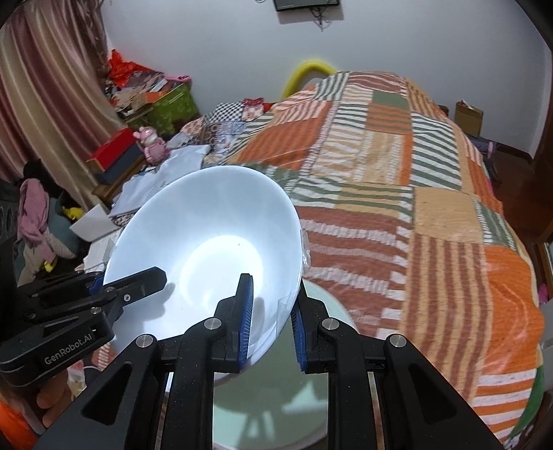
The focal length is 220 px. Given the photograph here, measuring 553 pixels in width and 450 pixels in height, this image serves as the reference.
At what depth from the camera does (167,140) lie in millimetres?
1319

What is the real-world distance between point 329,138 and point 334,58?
45.72 inches

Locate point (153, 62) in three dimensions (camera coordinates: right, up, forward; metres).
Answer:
(-1.027, 1.398, 1.299)

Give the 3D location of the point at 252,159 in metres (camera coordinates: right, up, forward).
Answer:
(-0.050, 0.140, 0.465)

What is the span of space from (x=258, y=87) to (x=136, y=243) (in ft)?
5.410

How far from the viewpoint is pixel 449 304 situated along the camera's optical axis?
0.588ft

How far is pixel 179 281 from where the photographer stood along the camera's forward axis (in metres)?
0.157

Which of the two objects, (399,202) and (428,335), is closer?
(428,335)

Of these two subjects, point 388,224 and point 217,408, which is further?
point 388,224

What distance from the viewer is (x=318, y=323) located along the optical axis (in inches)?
3.12

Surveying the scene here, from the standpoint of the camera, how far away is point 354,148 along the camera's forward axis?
1.386 feet

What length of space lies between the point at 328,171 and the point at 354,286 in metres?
0.247

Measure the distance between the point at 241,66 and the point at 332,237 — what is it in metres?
1.589

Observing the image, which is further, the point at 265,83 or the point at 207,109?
the point at 207,109

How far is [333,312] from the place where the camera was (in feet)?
0.632

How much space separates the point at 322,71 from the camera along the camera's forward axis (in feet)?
3.978

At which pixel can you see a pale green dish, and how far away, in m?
[274,414], 0.151 m

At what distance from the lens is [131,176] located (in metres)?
0.944
